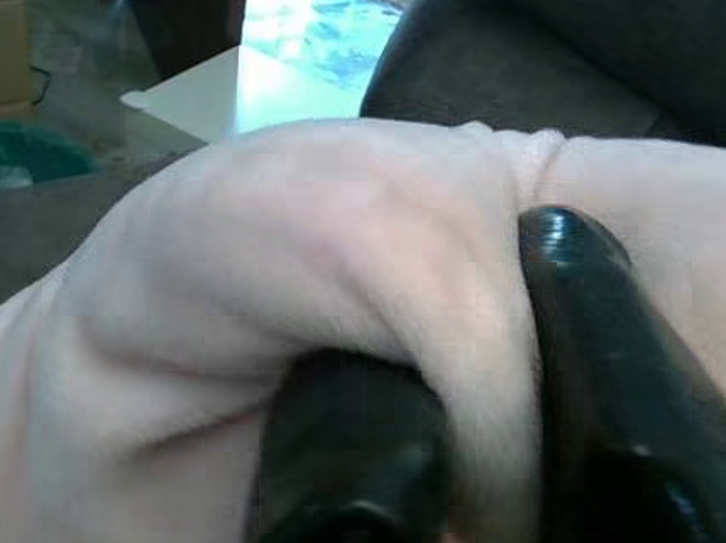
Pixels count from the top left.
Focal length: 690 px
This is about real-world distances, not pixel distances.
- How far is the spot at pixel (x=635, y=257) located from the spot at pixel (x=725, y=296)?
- around 1.3 centimeters
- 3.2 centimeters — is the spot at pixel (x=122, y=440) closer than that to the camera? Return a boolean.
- false
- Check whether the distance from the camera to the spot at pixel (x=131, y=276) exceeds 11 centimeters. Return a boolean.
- false
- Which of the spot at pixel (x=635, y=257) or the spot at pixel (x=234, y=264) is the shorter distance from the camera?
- the spot at pixel (x=234, y=264)
